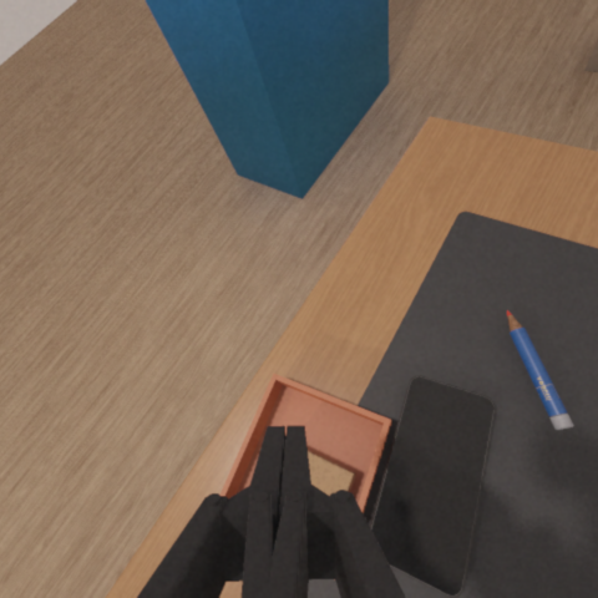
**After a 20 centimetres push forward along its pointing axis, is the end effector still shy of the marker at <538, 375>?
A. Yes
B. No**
B.

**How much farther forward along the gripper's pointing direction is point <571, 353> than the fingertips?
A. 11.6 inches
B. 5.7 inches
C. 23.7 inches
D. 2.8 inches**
B.

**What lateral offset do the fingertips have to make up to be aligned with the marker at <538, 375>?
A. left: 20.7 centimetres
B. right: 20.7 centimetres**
B.

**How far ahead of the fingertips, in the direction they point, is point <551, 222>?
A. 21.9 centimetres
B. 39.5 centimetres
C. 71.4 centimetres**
A.

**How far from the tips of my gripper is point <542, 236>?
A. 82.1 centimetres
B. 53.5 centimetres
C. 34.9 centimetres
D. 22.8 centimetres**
C.

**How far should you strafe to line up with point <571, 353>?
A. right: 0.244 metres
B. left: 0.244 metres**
A.

